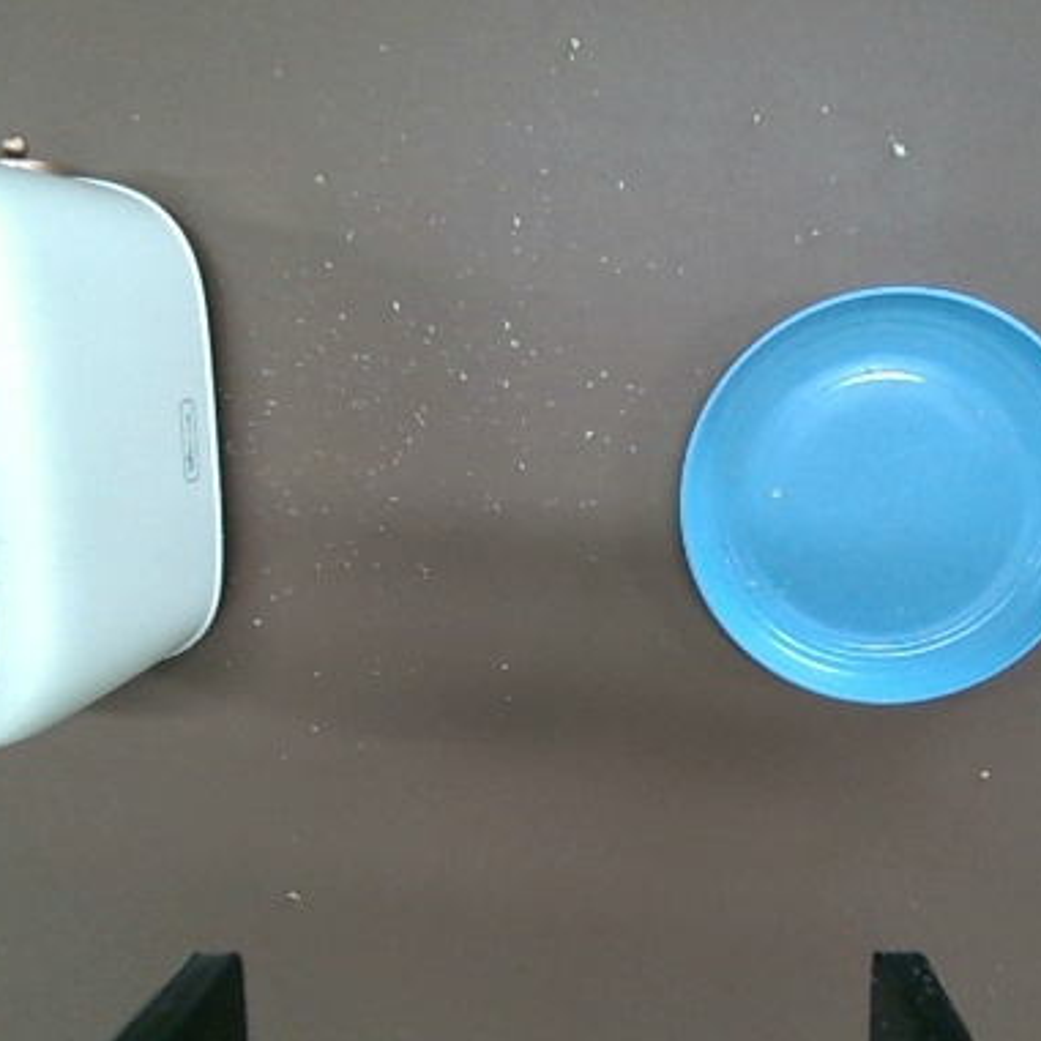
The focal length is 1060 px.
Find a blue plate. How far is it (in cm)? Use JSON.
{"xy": [894, 495], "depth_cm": 51.2}
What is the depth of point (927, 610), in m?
0.521
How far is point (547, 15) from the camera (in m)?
0.477
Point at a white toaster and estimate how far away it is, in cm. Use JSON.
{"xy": [61, 424], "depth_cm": 38.5}
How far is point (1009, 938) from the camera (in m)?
0.572
